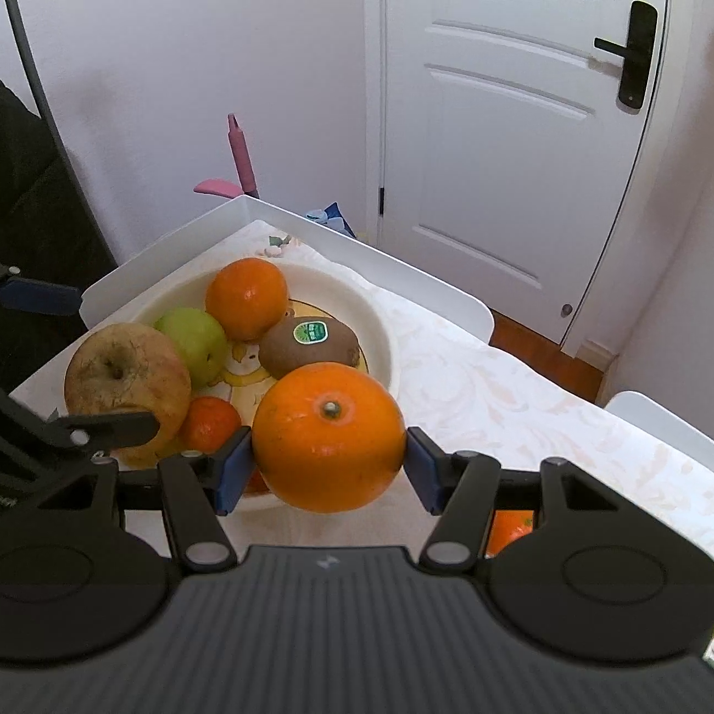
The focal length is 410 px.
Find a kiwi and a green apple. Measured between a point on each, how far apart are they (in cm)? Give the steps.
Kiwi: pixel (295, 343), depth: about 25.3 cm
Green apple: pixel (197, 335), depth: about 25.2 cm
Offset in the image plane: about 6.2 cm
Depth offset = 25.3 - 25.2 = 0.1 cm
Total distance = sqrt(offset in the image plane^2 + depth offset^2) = sqrt(6.2^2 + 0.1^2) = 6.2 cm
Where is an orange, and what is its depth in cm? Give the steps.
Pixel: (328, 435)
Edge pixels: (252, 437), (405, 437)
Size in the image = 405 - 252 = 153 px
Real size: about 4.9 cm
Depth = focal length * real size / size in the image = 410 * 4.9 / 153 = 13.1 cm
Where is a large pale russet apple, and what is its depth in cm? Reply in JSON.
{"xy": [127, 365], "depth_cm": 18.6}
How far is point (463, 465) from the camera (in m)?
0.098
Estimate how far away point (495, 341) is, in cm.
127.8
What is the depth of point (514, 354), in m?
1.239
